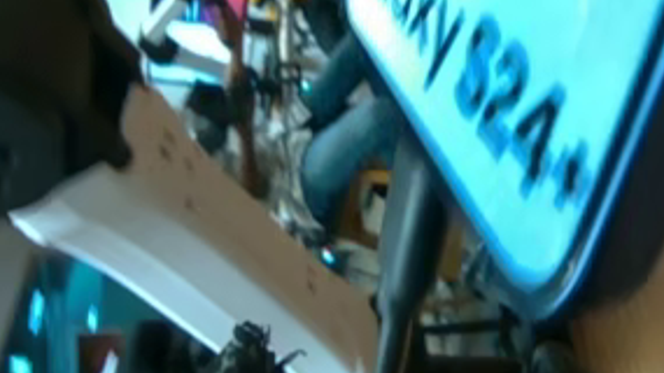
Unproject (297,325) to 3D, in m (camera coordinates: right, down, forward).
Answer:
(-0.015, 0.065, 0.372)

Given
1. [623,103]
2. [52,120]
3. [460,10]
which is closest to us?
[623,103]

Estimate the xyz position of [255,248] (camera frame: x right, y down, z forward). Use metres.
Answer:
(-0.034, 0.027, 0.357)

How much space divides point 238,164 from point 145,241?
67.10 inches

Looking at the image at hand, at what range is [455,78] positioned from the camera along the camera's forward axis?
0.235 ft

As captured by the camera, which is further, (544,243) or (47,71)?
(47,71)

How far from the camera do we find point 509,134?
61 millimetres

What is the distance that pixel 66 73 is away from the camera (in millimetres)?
273

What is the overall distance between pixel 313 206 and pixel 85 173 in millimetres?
1634

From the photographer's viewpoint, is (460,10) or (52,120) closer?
(460,10)

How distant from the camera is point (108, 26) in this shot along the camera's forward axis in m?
0.31

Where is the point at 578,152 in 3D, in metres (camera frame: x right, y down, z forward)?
(0.017, -0.002, 0.052)

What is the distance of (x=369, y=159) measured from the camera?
194.1cm

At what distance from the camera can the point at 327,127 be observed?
204.8 cm

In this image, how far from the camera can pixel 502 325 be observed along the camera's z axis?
0.52 metres

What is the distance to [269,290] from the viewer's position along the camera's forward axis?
358 mm

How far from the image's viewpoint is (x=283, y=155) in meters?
2.11

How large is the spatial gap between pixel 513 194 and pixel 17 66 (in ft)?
0.77

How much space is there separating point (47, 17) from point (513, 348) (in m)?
0.35

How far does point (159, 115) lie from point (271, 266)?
0.291 ft

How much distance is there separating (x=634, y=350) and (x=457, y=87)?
0.38 m

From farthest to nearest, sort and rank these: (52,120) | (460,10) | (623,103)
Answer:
1. (52,120)
2. (460,10)
3. (623,103)
